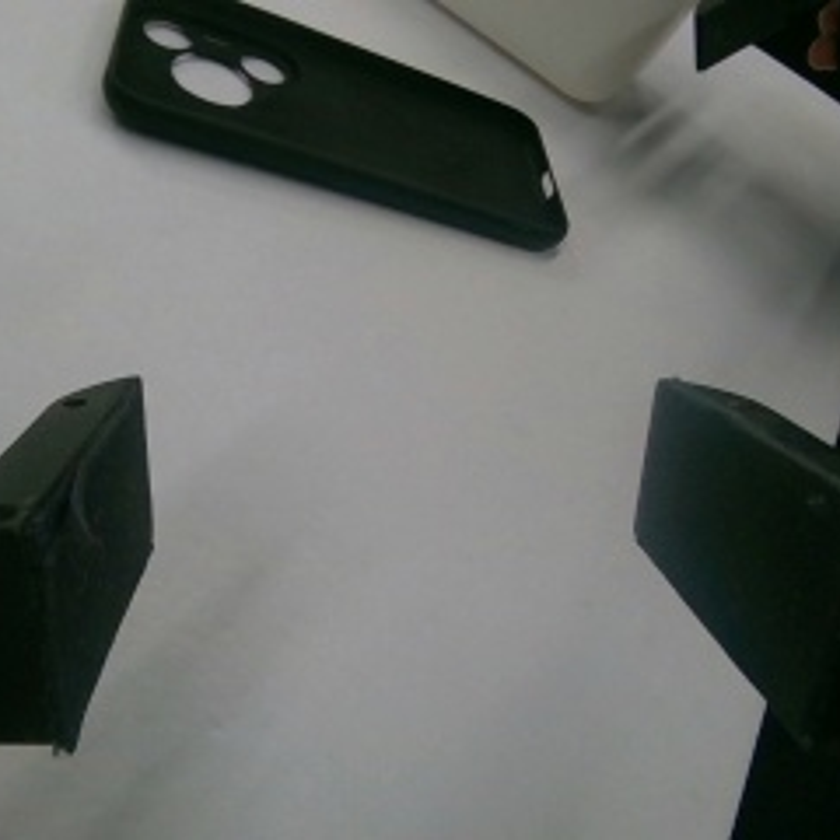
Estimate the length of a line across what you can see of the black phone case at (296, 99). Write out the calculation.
True size ~ 16.8 cm
Edge pixels: (117, 45), (549, 176)
Size in pixels = sqrt((549 - 117)**2 + (176 - 45)**2) = 451 px
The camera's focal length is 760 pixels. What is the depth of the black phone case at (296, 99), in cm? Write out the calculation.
Distance from the camera = focal length * true size / size in pixels = 760 * 16.8 / 451 = 28.3 cm
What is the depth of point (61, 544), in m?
0.07
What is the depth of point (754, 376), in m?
0.28
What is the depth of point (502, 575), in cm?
19.0
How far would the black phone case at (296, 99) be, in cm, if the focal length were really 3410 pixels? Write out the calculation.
Distance from the camera = focal length * true size / size in pixels = 3410 * 16.8 / 451 = 127.0 cm
